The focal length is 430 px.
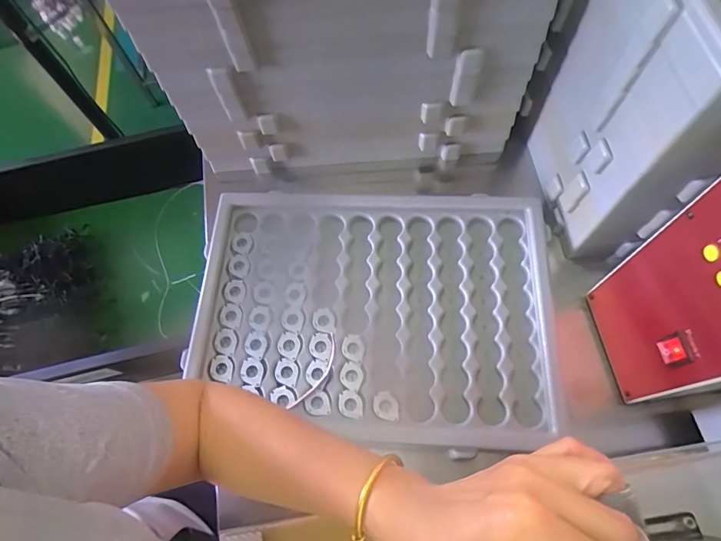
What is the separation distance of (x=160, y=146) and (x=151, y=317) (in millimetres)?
333

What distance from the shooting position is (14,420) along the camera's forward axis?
20.8cm

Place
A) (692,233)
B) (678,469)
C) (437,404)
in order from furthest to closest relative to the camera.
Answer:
(437,404) > (692,233) > (678,469)

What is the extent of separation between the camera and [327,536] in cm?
38.3

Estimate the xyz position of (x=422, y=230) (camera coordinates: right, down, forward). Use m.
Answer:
(0.076, -0.050, 0.537)

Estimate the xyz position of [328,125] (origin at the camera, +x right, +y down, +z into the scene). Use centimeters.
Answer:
(-4.0, -18.3, 55.0)

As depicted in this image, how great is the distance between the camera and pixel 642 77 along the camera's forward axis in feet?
1.13

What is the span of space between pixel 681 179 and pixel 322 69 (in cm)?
36.7

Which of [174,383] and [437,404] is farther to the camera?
[437,404]

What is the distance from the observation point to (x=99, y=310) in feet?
2.75

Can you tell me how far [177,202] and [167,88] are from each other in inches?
19.74

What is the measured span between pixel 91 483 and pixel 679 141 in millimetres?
447

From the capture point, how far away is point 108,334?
2.662ft

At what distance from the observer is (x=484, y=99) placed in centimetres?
49.5

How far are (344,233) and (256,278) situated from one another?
120 mm

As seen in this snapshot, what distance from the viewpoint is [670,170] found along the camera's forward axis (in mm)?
366

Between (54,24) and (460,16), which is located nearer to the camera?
(460,16)

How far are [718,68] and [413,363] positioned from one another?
34.4 centimetres

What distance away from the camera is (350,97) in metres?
0.52

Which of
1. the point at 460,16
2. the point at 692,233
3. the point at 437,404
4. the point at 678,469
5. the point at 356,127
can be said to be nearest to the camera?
the point at 678,469

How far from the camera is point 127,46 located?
5.197ft

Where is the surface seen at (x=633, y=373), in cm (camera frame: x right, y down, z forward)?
(27.0, 10.2, 43.0)

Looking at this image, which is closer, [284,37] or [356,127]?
[284,37]
